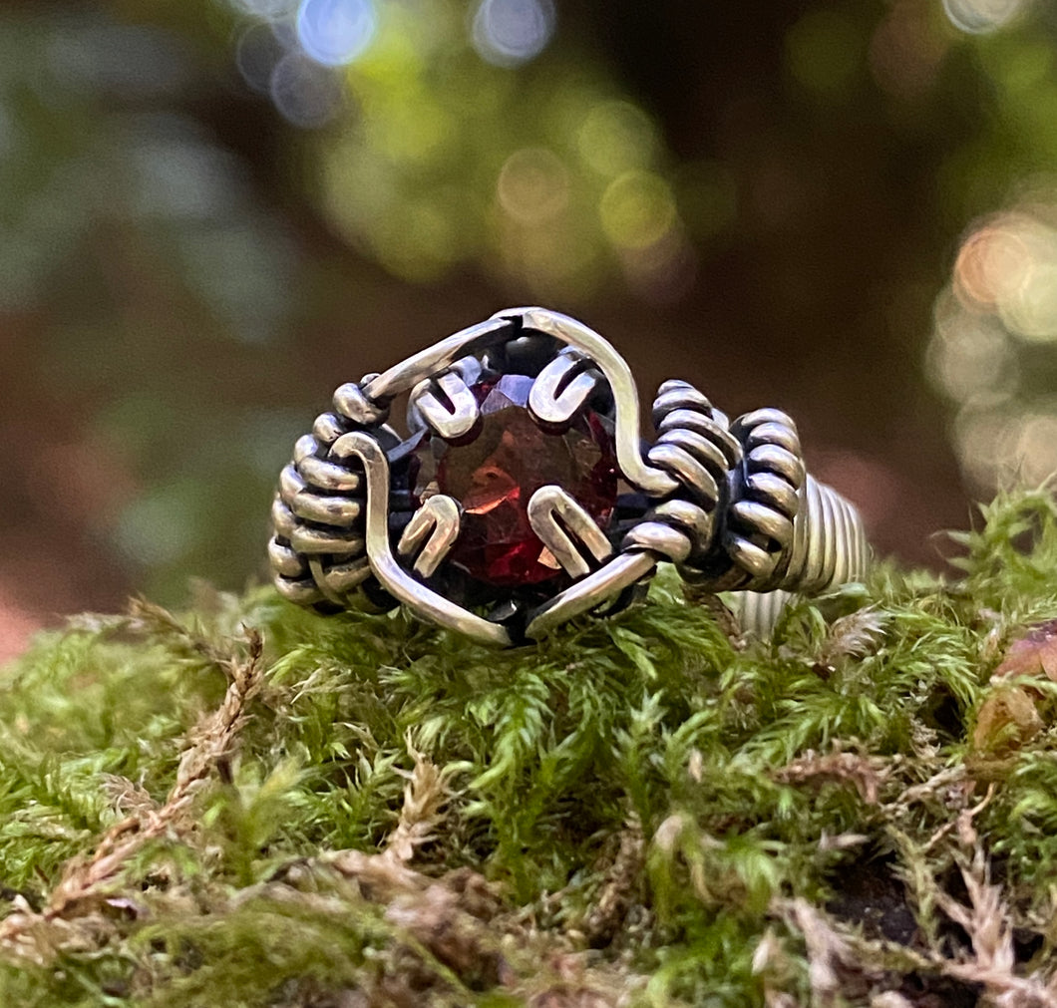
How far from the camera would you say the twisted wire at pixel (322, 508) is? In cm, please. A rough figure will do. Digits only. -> 6
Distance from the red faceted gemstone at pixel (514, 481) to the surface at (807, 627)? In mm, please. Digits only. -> 13
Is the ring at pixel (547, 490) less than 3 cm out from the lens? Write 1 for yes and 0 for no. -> 0
